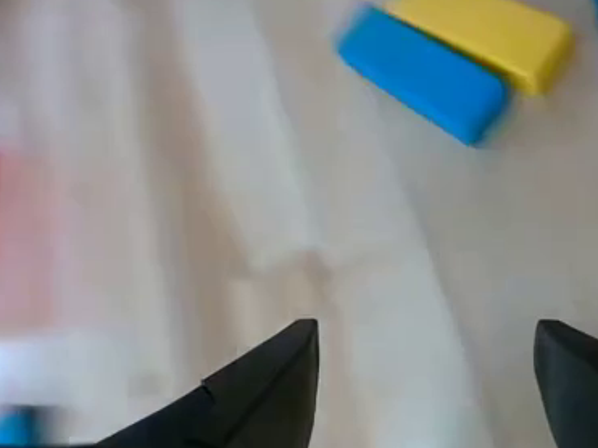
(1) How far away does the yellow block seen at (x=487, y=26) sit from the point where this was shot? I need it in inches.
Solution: Approximately 7.6 inches.
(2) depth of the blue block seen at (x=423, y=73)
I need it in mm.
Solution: Around 201 millimeters.
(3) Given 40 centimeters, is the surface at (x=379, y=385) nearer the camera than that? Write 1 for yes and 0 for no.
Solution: 1
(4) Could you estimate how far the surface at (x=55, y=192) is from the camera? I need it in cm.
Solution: Looks like 31.7 centimeters.
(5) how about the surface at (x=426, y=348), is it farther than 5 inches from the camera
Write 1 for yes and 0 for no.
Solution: 1
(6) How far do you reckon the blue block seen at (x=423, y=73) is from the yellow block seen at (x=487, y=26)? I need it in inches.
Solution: I get 1.2 inches.
